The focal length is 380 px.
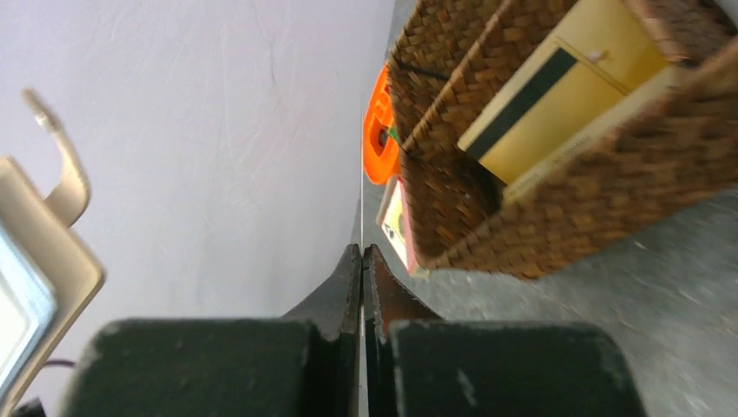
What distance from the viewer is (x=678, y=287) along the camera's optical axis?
0.538 ft

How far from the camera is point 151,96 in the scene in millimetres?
515

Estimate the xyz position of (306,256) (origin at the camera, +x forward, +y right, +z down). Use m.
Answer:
(0.630, -0.101, 0.079)

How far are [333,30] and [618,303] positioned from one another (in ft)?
1.764

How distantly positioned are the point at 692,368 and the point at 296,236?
20.74 inches

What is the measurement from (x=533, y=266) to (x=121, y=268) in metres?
0.561

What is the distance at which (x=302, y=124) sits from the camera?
1.931 ft

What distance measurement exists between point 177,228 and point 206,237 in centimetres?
4.2

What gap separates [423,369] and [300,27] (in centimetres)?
61.2

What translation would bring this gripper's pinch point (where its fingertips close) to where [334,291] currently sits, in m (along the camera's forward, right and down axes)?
(-0.054, -0.007, 0.004)

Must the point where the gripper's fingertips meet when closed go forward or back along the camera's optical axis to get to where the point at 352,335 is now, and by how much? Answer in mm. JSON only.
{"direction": "back", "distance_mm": 88}

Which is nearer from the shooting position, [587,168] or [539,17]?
[587,168]

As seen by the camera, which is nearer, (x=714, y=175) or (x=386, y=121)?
(x=714, y=175)

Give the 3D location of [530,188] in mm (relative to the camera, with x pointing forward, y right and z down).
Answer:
(150, 65, -9)

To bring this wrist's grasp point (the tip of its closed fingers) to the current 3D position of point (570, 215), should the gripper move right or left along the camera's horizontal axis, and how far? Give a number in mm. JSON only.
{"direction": "right", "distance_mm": 91}

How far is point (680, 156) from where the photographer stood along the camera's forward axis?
0.129 metres

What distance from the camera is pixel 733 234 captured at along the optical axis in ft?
0.490

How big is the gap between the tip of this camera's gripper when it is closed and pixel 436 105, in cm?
11.8

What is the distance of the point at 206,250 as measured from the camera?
576 millimetres

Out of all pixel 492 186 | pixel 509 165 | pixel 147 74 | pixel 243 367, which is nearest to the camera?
pixel 243 367

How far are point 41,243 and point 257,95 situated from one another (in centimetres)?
45.2

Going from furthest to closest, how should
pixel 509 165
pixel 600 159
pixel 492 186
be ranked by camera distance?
pixel 492 186 > pixel 509 165 > pixel 600 159

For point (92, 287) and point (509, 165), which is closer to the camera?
point (92, 287)

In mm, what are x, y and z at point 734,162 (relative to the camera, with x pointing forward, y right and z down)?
(134, 131, -17)

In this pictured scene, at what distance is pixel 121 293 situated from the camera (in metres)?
0.548

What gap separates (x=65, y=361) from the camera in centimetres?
53.6

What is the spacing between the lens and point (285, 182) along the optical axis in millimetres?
597
